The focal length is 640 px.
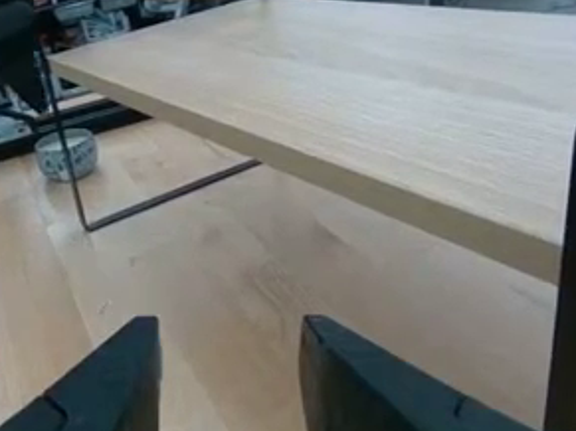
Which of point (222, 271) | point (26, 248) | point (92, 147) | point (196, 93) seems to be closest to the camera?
point (196, 93)

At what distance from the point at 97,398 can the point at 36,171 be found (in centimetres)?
64.1

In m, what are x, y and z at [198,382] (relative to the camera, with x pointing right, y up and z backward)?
(-0.049, -0.091, -0.343)

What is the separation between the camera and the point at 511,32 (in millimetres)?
339

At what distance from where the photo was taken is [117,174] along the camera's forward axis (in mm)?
618

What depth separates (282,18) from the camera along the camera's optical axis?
0.443m

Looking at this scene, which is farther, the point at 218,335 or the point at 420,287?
the point at 420,287

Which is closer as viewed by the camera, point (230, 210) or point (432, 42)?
point (432, 42)

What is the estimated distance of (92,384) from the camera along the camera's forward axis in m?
0.074

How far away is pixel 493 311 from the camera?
0.382 meters

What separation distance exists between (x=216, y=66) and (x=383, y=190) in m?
0.181

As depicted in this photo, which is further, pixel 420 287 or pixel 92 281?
pixel 92 281

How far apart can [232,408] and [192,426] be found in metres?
0.023

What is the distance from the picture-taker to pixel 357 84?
295 mm

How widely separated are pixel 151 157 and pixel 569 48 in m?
0.435

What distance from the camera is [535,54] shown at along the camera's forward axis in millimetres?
302

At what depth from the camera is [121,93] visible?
1.150 ft

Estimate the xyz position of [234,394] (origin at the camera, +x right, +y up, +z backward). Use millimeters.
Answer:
(-29, -94, -334)

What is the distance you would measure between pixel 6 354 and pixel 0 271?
0.115 meters

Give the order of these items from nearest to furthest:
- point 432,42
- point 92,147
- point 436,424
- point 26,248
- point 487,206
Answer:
point 436,424 < point 487,206 < point 432,42 < point 26,248 < point 92,147

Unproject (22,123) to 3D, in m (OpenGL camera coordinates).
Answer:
(-0.318, 0.111, -0.727)

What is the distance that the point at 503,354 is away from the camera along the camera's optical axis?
350 millimetres

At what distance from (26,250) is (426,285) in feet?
1.008
